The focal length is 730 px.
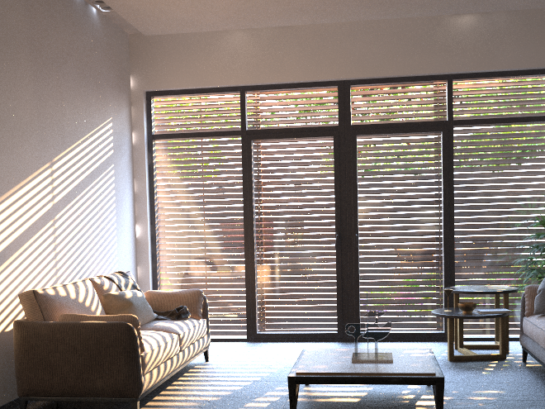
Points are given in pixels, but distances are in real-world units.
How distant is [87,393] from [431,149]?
15.7 ft

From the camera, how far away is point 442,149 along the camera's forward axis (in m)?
8.11

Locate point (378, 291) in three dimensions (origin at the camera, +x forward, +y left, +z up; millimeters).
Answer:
(8215, -1197, -979)

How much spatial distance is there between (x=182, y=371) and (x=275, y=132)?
3.02 meters

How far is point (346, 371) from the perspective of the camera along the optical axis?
496cm

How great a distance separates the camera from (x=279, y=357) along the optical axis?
23.8 ft

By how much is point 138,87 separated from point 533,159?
4452 mm

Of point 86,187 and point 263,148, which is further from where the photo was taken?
point 263,148

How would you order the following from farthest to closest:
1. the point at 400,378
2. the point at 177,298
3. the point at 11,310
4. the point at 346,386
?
the point at 177,298 → the point at 346,386 → the point at 11,310 → the point at 400,378

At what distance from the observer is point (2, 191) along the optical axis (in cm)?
543

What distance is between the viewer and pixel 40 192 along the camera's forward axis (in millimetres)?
6062

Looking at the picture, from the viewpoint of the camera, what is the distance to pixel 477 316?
6.74m

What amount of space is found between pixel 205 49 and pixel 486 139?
3268mm

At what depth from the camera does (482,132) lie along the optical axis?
319 inches

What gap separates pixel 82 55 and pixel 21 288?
2.56 meters

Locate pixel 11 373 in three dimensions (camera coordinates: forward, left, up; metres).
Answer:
(5.39, 1.97, -1.27)

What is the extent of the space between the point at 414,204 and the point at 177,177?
8.99 ft

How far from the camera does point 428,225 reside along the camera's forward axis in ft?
26.8

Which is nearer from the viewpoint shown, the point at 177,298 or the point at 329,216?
the point at 177,298

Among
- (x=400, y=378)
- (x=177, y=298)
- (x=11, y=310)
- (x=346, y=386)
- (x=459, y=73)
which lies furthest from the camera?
(x=459, y=73)

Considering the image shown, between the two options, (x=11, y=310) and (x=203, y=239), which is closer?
(x=11, y=310)

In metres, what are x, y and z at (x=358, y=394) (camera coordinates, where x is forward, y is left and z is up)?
(5.57, -0.67, -1.47)

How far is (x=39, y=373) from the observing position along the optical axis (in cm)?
502
